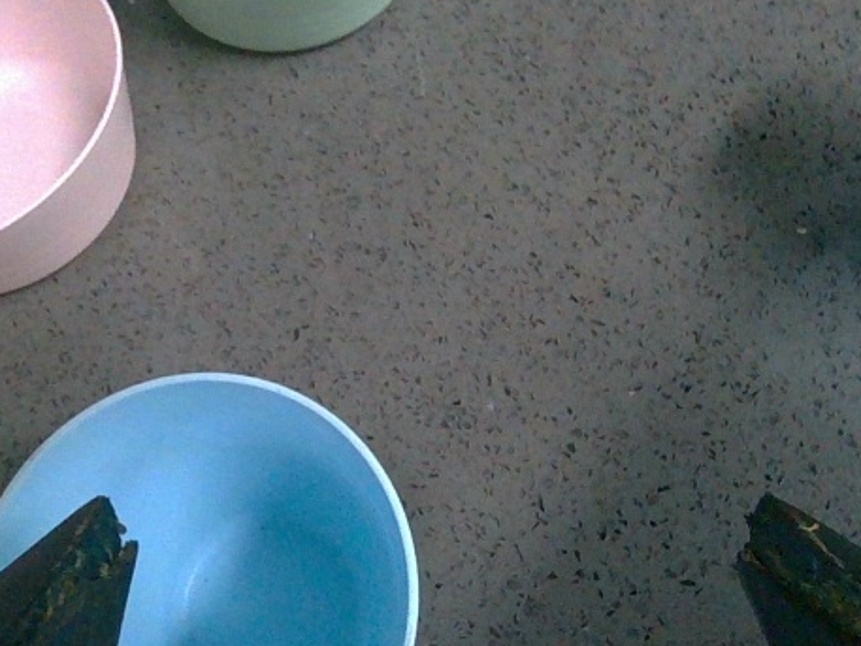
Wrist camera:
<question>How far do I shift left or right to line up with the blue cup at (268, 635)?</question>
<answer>1.2 inches to the left to line up with the blue cup at (268, 635).</answer>
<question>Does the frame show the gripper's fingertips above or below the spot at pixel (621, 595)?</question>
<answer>The gripper's fingertips appear above the spot at pixel (621, 595) in the frame.</answer>
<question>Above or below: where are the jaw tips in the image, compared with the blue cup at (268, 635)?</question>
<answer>In the image, the jaw tips are above the blue cup at (268, 635).</answer>
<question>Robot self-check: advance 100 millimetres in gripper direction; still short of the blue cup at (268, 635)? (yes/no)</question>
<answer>no</answer>
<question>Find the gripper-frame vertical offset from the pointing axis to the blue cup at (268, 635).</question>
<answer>The up/down move of the end effector in its own frame that lines it up with the blue cup at (268, 635) is 3.8 inches down.</answer>
